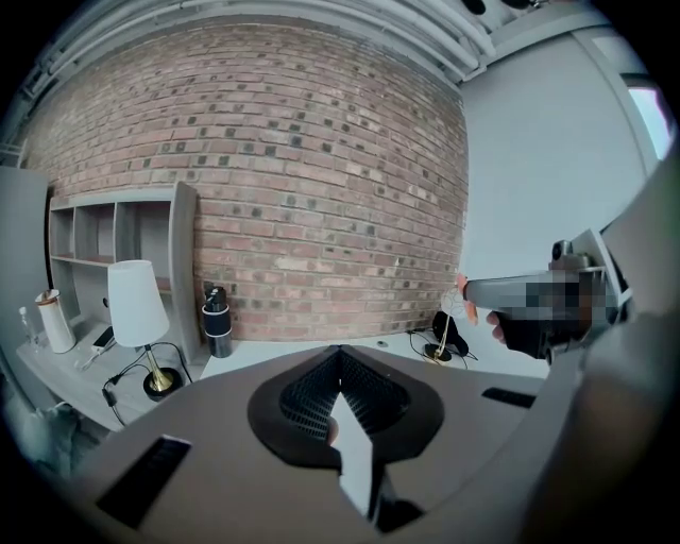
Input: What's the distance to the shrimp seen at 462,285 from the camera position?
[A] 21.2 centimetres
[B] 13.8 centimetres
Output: [B]
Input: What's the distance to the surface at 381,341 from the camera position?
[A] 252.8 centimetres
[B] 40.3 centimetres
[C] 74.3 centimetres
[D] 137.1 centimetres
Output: [C]
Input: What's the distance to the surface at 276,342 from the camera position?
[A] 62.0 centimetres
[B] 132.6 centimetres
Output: [A]
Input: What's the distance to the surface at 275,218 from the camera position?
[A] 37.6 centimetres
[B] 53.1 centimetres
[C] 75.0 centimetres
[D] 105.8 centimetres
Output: [B]
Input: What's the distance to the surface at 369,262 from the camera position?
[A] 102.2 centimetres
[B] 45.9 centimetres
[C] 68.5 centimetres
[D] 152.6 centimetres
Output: [C]
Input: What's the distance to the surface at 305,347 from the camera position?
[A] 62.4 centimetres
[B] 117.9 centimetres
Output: [A]
